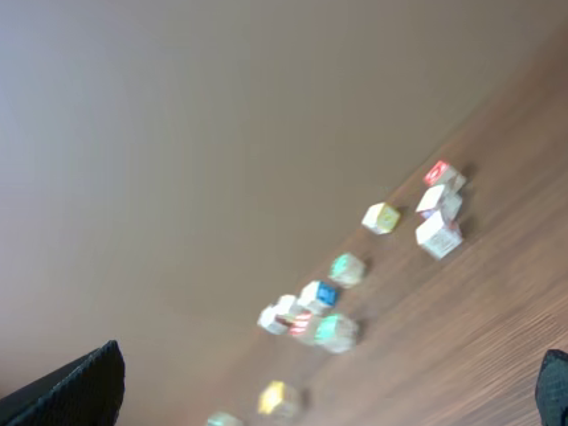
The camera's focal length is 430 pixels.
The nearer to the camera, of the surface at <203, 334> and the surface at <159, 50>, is the surface at <159, 50>.
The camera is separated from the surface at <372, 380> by 39.5 cm.
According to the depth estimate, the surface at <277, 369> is 59.4 cm from the camera.
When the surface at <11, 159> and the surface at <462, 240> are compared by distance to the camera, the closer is the surface at <462, 240>.
